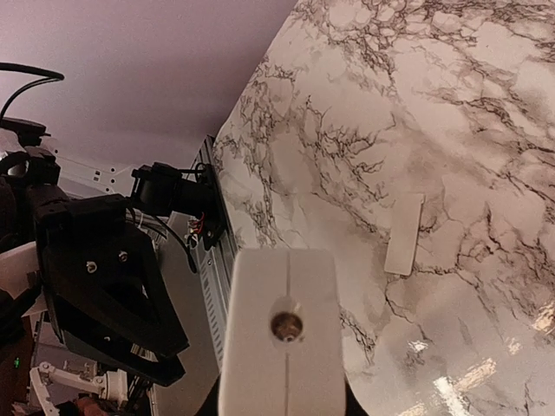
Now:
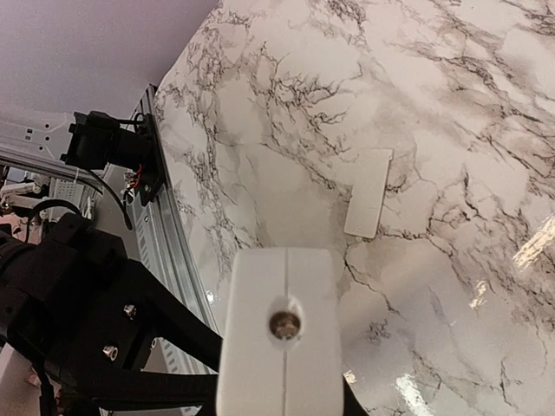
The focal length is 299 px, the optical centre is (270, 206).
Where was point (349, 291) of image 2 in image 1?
[389, 324]
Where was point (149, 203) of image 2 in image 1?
[212, 247]
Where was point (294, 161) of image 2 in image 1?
[341, 208]
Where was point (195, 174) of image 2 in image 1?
[254, 221]
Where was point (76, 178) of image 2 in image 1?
[141, 223]
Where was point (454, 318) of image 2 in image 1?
[481, 344]
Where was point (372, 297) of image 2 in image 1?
[409, 328]
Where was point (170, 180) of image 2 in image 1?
[231, 227]
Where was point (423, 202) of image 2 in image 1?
[452, 240]
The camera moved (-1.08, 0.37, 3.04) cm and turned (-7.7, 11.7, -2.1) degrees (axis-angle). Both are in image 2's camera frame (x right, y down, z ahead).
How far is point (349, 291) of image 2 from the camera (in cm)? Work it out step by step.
Same point in image 1: (389, 324)
Lens distortion: too large to triangulate
Depth: about 19.3 cm
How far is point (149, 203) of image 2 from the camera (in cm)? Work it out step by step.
Same point in image 1: (212, 247)
Lens distortion: too large to triangulate
Depth: about 43.8 cm
